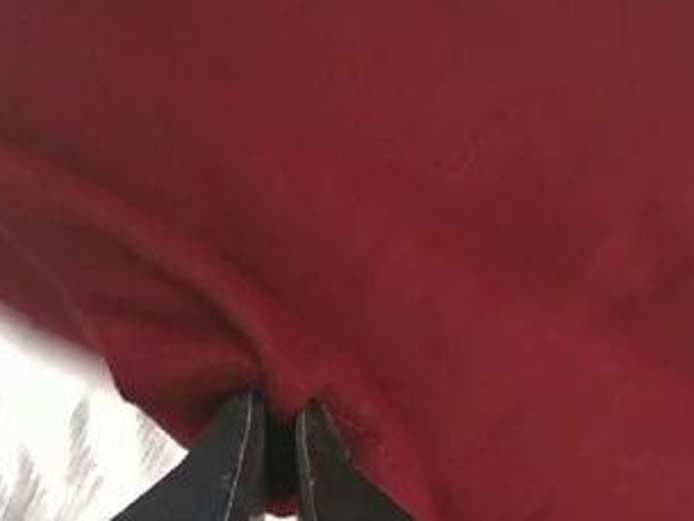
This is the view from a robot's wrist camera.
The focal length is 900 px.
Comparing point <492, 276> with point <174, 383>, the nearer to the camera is point <174, 383>.
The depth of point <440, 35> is 18.6 cm.
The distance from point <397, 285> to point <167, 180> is 5.2 cm.
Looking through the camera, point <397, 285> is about 19.0 cm away.
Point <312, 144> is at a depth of 18.5 cm.
